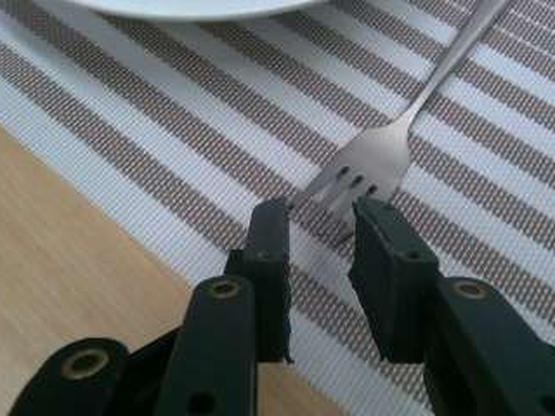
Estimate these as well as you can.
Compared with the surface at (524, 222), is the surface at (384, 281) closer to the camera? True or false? True
